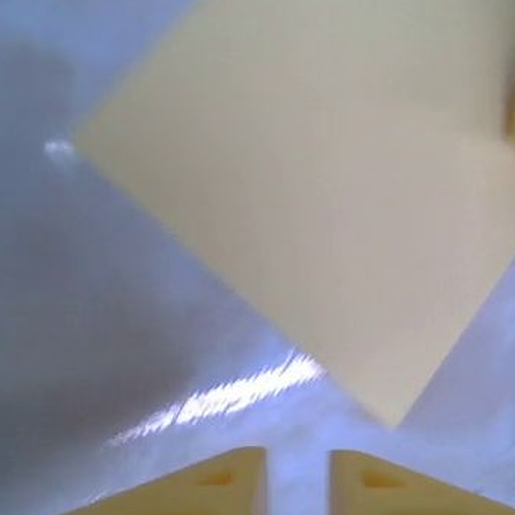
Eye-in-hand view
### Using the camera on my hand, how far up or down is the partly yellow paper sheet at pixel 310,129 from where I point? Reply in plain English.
Viewed through the wrist-mounted camera, the partly yellow paper sheet at pixel 310,129 is displaced vertically from the gripper's boresight by 4.5 cm up.

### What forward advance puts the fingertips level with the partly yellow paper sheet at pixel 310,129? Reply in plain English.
The approach-axis offset between the TCP and the partly yellow paper sheet at pixel 310,129 is 4.5 cm.

